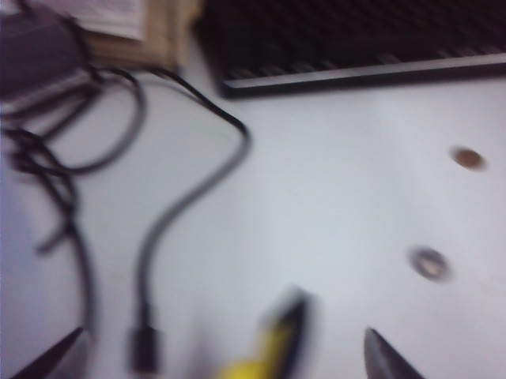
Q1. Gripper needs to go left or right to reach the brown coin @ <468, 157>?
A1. Right!

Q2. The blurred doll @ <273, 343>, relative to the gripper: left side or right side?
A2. Easy: right.

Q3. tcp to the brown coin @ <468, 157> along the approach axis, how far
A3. Around 159 millimeters forward.

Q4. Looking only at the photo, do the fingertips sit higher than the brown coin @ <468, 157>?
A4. No.

